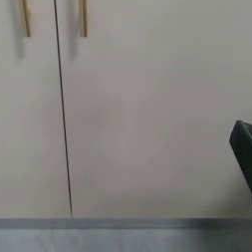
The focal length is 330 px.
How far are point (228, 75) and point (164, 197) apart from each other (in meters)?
0.323

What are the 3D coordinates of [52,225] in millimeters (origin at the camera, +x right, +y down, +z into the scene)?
(-207, 278, 872)

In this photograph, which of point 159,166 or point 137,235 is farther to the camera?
point 137,235

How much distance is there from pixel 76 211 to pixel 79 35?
0.437 metres

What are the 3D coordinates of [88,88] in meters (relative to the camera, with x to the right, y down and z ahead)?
(-0.067, -0.065, 0.559)

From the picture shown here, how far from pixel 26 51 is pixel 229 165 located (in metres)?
0.471

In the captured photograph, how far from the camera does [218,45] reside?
1.761 ft

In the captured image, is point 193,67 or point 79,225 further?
point 79,225

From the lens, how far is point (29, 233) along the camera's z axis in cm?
86.1

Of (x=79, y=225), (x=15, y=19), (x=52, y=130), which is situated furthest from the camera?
(x=79, y=225)

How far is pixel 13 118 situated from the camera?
22.84 inches

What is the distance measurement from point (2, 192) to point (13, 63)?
325 mm

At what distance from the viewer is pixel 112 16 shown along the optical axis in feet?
1.605

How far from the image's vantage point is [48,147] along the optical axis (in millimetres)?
630

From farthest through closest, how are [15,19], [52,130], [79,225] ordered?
1. [79,225]
2. [52,130]
3. [15,19]

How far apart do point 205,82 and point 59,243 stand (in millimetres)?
571

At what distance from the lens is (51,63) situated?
0.523 m

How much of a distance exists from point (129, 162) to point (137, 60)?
0.758 feet

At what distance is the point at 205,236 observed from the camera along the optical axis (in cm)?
90.2

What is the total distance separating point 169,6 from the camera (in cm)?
49.1

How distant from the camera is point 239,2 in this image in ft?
1.638

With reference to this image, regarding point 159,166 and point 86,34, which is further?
point 159,166

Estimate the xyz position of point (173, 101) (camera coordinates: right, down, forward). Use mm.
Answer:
(82, -44, 593)
